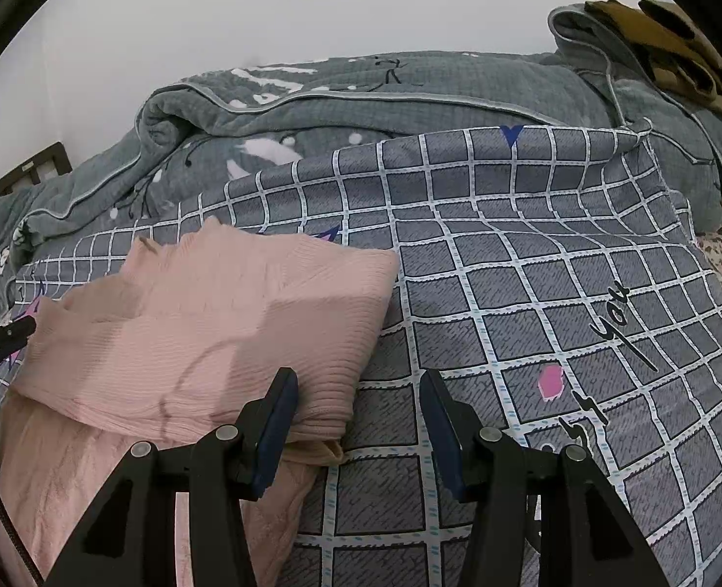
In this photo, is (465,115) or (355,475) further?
(465,115)

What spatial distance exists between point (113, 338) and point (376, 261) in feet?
0.688

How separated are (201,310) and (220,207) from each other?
15.6cm

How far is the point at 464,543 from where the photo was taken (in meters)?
0.074

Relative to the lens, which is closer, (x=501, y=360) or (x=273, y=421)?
(x=273, y=421)

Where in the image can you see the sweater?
[216, 328]

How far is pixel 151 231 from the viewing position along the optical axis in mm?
313

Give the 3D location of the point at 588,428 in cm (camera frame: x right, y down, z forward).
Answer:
(10.4, 6.0, 9.8)

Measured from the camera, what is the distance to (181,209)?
1.034 feet

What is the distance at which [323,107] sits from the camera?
0.285 metres

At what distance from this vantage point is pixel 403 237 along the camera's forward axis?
0.235 metres

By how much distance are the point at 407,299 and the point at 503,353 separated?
68 mm

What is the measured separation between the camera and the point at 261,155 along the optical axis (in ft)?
0.976

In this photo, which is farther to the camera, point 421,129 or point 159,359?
point 421,129

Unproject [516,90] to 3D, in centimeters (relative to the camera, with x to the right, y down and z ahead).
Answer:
(17.4, -22.8, 24.8)

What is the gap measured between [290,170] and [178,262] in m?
0.143

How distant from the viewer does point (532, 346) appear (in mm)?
143

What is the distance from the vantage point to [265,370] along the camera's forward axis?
13.0 cm
